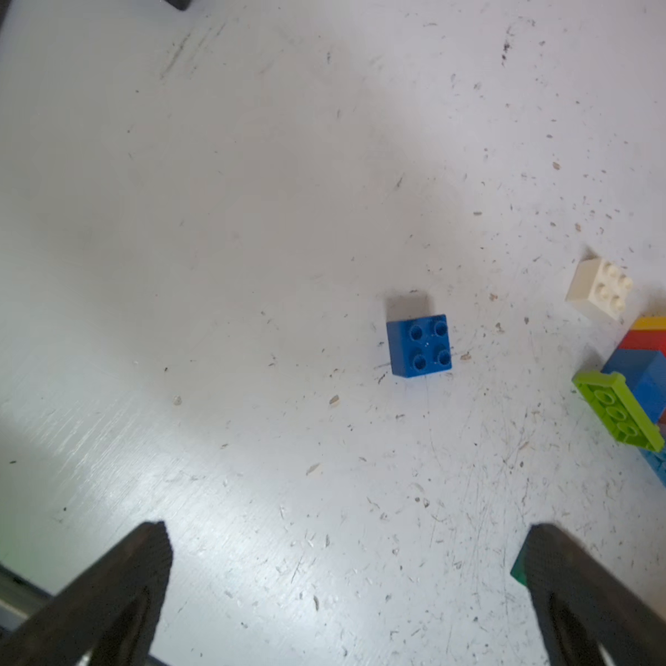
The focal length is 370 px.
To center on the blue brick, the arm must translate right.
